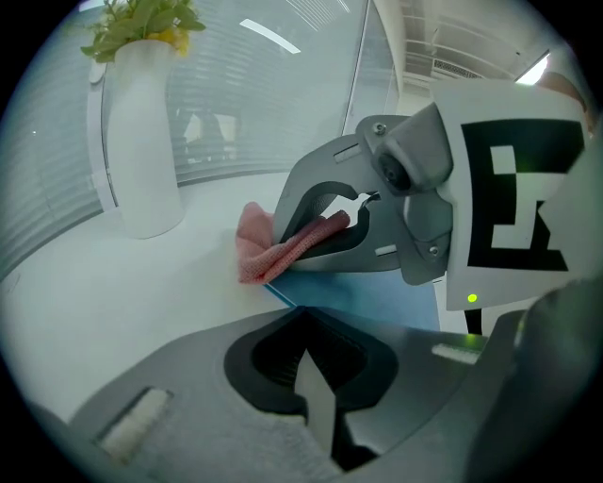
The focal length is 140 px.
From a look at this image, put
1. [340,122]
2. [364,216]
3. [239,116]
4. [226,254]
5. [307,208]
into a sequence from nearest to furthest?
[364,216]
[307,208]
[226,254]
[239,116]
[340,122]

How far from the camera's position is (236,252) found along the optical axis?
16.3 centimetres

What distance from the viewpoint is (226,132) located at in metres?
0.328

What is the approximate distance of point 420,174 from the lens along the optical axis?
56 millimetres

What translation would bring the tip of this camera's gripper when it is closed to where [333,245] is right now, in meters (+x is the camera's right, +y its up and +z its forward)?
(0.018, 0.047, 0.012)

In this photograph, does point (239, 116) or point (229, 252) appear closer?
point (229, 252)

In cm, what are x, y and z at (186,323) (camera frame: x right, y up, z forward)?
(-9.7, -7.0, 8.7)

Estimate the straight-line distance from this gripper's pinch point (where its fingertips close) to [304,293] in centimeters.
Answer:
2.0

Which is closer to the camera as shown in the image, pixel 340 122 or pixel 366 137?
pixel 366 137

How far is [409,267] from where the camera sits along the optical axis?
0.098 metres

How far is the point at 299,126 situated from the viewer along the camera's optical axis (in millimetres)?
531

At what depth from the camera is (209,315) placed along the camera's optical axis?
99 mm

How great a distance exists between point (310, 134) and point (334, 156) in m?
0.679

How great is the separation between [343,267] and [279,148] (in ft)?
1.866

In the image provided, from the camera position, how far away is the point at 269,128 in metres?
0.432

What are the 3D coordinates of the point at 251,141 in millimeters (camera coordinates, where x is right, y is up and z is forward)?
(-174, 322, 408)

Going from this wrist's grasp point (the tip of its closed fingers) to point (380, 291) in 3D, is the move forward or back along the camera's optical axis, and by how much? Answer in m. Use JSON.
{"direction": "forward", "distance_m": 0.034}

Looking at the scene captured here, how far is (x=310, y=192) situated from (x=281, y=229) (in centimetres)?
4.4

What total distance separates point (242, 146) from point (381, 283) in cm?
51.5

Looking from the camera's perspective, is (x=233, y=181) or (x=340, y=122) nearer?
(x=233, y=181)

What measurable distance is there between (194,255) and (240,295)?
0.080m

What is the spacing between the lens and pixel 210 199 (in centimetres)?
25.6

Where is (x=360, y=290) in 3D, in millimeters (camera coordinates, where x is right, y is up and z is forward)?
(61, -56, 142)

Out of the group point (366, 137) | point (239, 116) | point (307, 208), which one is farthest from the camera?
point (239, 116)

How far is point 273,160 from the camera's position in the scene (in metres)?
0.525

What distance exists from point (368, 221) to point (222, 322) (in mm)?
143

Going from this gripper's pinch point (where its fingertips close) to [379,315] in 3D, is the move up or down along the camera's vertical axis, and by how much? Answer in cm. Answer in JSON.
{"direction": "down", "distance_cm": 2.3}
